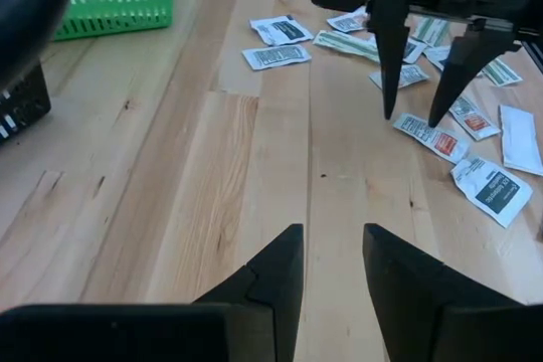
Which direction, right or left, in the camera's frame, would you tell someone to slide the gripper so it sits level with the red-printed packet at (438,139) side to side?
right
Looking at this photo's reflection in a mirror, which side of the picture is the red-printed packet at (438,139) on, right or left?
left
